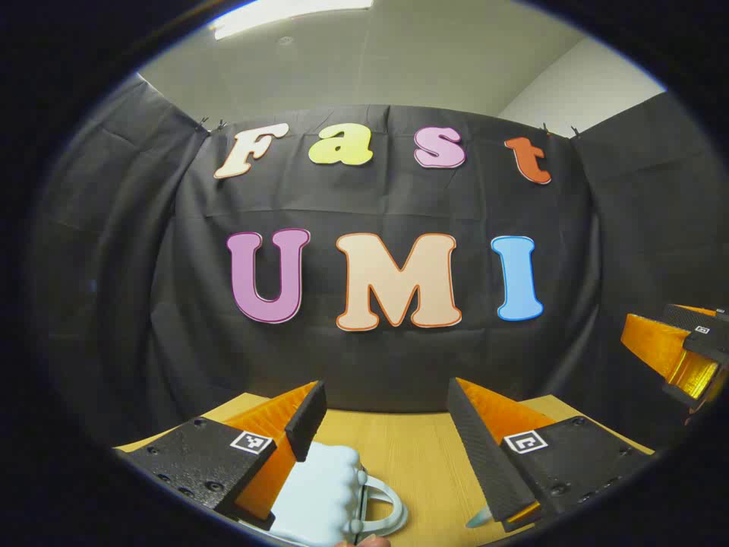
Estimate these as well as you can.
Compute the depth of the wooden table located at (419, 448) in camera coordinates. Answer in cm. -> 41.6 centimeters
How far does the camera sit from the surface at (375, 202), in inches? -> 26.8 inches
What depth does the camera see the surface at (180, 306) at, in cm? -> 70.9 centimeters
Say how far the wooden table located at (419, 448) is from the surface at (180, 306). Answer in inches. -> 36.3 inches
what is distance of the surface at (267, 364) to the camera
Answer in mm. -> 666 millimeters
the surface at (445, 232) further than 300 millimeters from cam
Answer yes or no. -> yes
